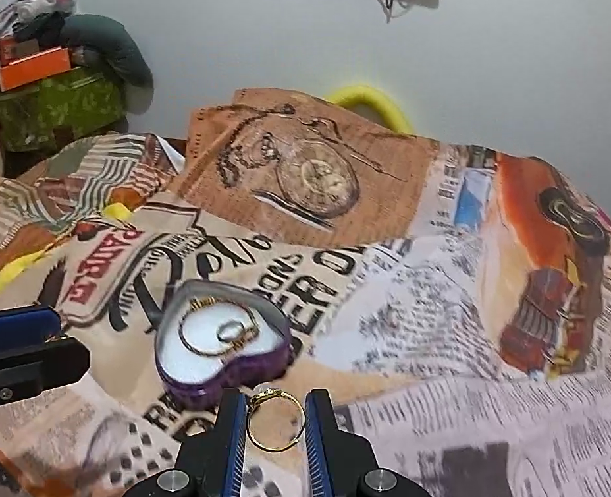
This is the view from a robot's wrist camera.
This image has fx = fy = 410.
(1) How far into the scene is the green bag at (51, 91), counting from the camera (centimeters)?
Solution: 121.9 cm
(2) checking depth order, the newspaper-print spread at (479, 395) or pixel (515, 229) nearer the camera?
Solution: The newspaper-print spread at (479, 395)
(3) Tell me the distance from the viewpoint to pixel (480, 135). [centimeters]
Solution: 128.4 cm
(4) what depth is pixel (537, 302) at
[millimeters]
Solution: 416 mm
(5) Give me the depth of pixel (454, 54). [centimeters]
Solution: 116.6 cm
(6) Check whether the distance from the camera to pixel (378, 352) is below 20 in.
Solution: Yes
